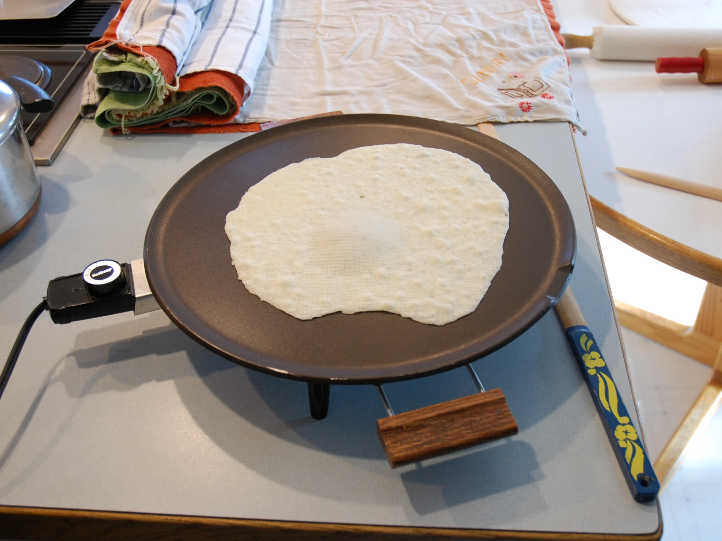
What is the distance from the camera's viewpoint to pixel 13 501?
25.7 inches

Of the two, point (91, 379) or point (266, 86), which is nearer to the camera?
point (91, 379)

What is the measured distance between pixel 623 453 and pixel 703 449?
1037 millimetres

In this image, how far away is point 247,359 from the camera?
2.03ft

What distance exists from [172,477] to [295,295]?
0.83 ft

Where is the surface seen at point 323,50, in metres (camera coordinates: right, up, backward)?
(-0.09, 0.53, -1.38)

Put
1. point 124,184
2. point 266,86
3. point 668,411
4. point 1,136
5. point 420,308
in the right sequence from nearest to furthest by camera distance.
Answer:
point 420,308 < point 1,136 < point 124,184 < point 266,86 < point 668,411

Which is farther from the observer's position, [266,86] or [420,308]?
[266,86]

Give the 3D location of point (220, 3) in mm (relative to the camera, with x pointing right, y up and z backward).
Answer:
(-326, 620, -1345)

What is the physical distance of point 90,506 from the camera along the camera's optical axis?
0.65 meters

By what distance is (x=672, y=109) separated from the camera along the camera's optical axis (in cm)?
132

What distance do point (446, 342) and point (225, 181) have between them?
0.43 meters

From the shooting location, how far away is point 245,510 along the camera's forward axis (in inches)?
25.1

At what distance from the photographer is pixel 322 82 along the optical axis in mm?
1286

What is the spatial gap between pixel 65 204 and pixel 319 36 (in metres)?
0.74

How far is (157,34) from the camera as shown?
1135 mm

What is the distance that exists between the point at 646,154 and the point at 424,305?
2.58 feet

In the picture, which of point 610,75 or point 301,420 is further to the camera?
point 610,75

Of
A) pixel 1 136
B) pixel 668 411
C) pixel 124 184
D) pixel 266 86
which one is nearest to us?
pixel 1 136

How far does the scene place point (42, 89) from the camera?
115cm

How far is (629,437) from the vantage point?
0.67 meters

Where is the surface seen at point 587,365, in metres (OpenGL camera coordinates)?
(0.29, -0.12, -0.74)

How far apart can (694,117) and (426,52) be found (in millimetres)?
614
